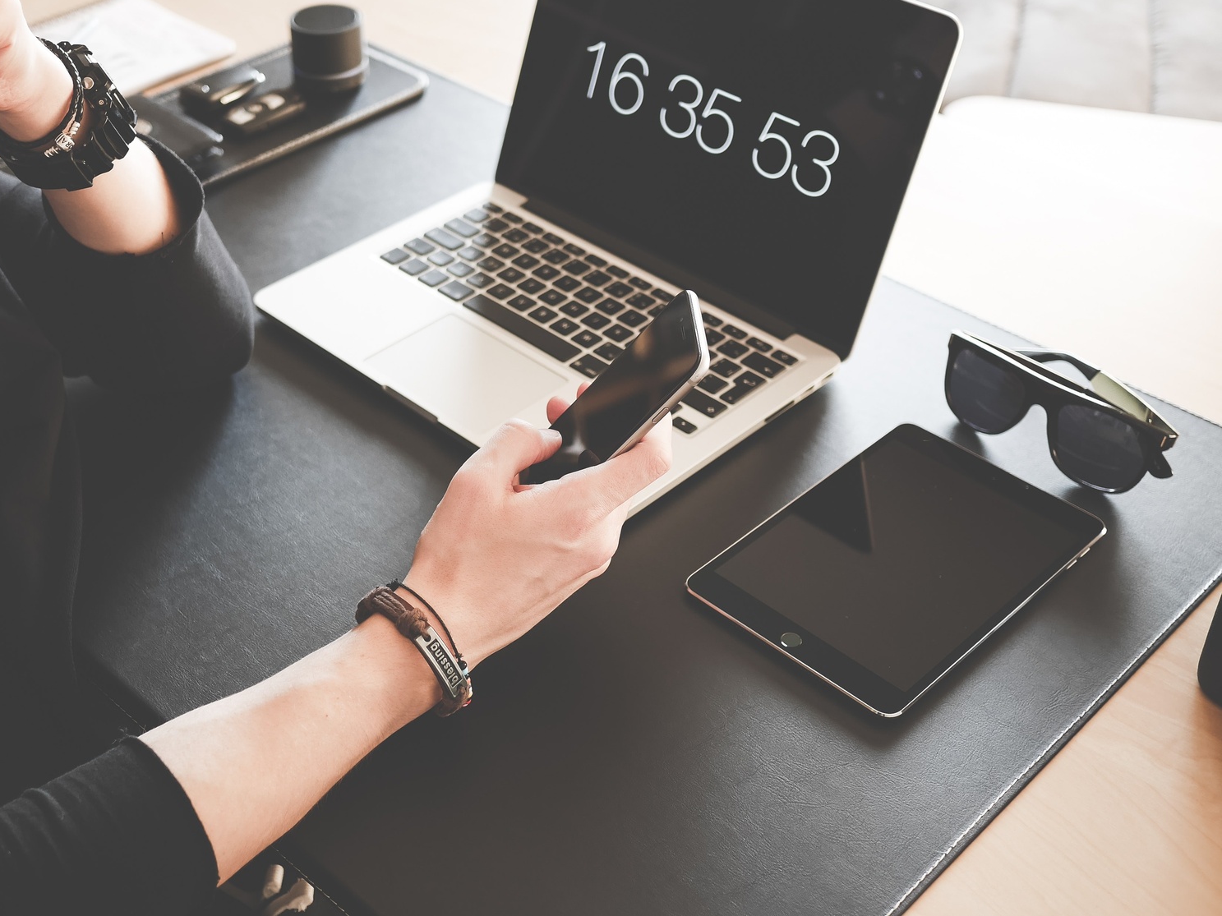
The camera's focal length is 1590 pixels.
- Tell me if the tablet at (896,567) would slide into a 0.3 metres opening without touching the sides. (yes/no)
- Yes.
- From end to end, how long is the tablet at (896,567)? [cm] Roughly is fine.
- I'd say 19 centimetres.
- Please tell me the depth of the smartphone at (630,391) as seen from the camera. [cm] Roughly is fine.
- It's about 76 centimetres away.
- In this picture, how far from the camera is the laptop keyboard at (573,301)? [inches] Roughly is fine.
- About 37 inches.
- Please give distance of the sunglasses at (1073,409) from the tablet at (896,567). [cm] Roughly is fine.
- Around 13 centimetres, point to point.
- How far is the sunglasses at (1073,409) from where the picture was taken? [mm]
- Estimated at 807 millimetres.
